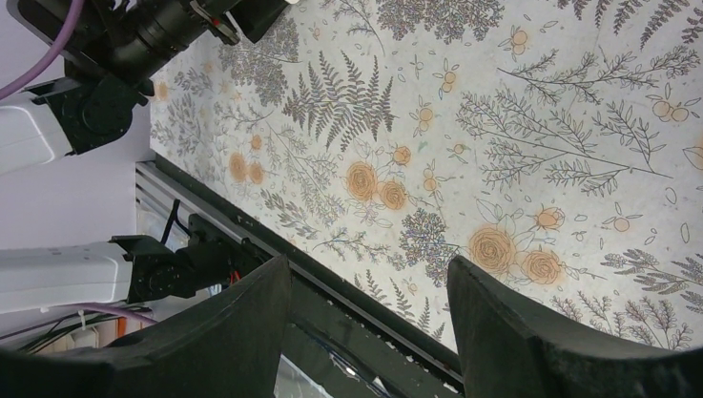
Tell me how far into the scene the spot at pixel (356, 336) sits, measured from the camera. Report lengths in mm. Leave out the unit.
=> 456
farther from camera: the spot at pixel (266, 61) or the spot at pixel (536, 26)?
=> spot at pixel (266, 61)
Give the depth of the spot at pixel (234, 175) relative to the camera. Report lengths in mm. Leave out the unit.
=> 569
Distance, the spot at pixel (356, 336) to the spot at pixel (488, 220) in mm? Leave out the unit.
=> 212
